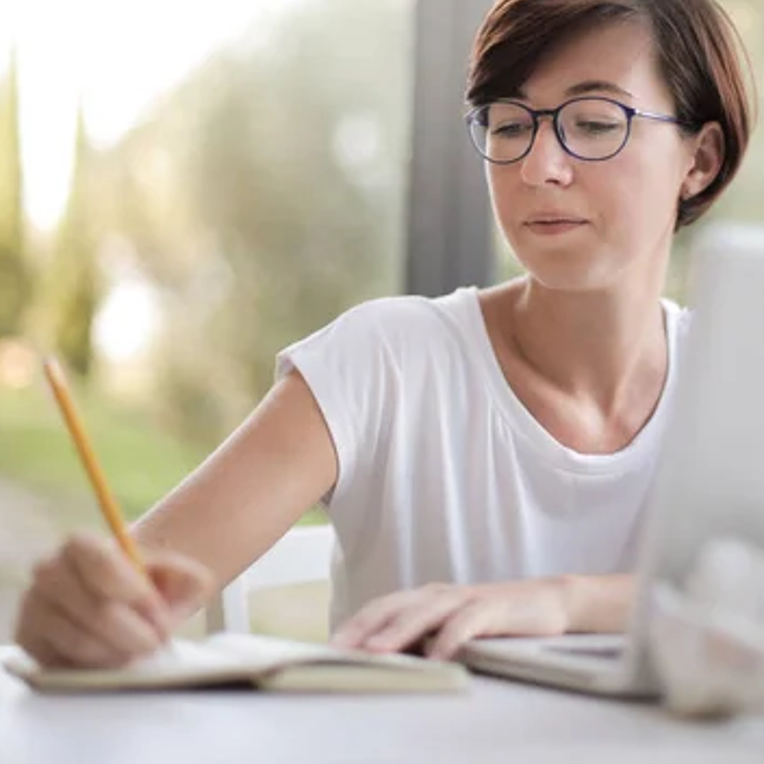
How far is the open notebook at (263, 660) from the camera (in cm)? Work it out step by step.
Edge pixels: (3, 660), (459, 666)
Real size ≈ 26.9 cm
Size in the image = √((459 - 3)² + (666 - 660)²) = 456 px
Focal length ≈ 1540 px
Depth = focal length × real size / size in the image = 1540 × 26.9 / 456 = 90.8 cm
